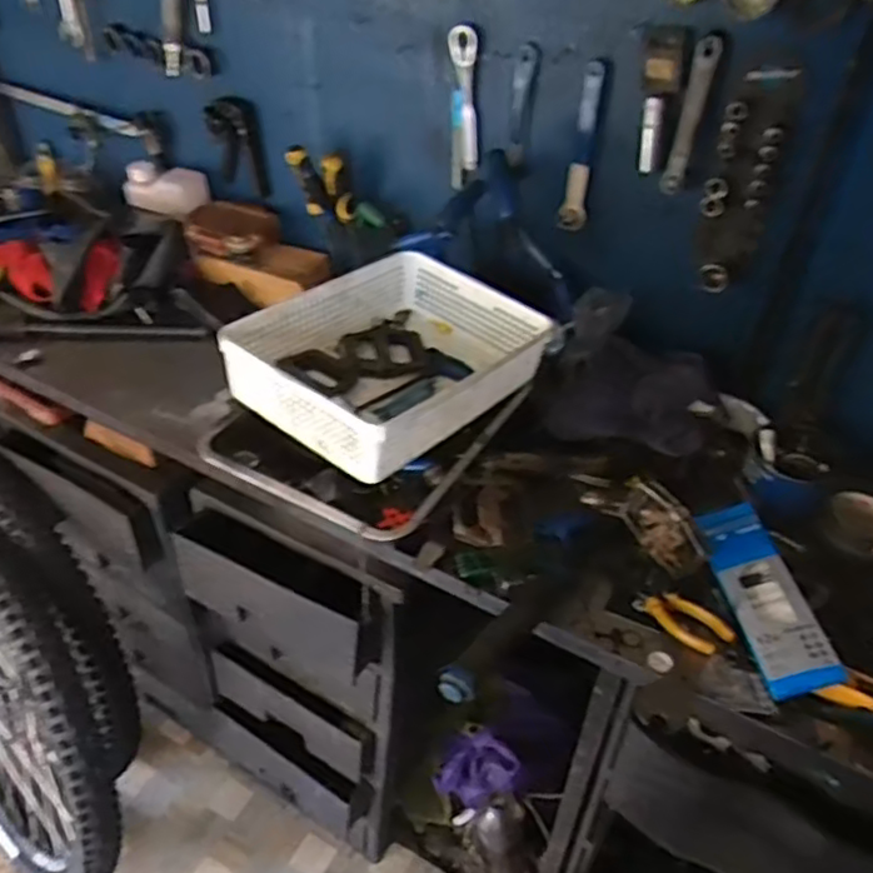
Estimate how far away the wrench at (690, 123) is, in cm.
84.4
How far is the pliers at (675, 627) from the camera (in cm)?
80.1
